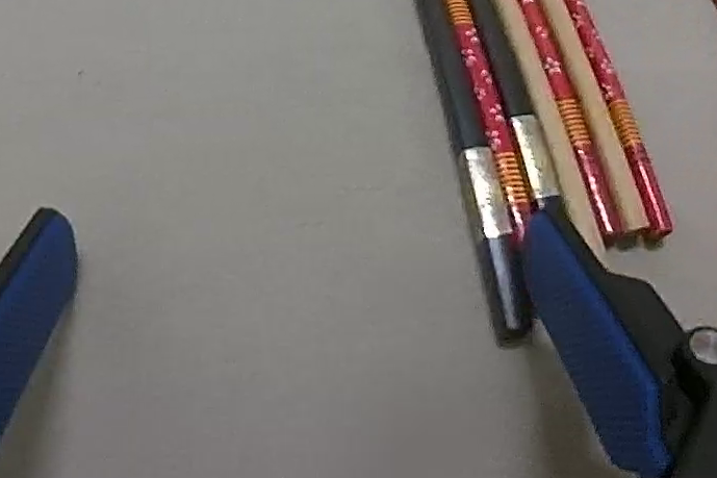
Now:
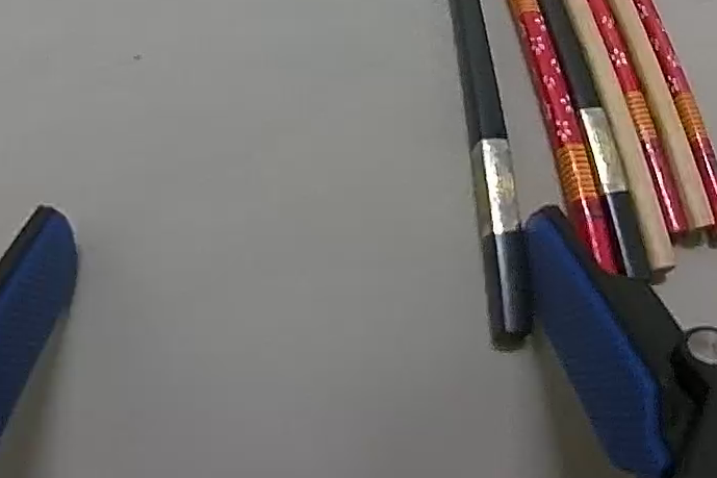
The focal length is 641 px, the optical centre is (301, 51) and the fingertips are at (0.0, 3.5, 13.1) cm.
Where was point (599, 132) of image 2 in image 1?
[531, 139]
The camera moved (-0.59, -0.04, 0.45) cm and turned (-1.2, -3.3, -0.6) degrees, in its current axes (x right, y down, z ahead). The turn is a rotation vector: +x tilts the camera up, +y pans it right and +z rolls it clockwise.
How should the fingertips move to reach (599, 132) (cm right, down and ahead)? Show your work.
Match in image 1: (531, 139)
Lens distortion: too large to triangulate
Depth ≈ 12.9 cm
Right of the camera ≈ 6.5 cm
Down from the camera ≈ 1.8 cm
From the fingertips = (right, down, depth) − fingertips = (6.5, 1.8, 12.9) − (0.0, 3.5, 13.1) = (6.5, -1.7, -0.2) cm
Between the fingers? no
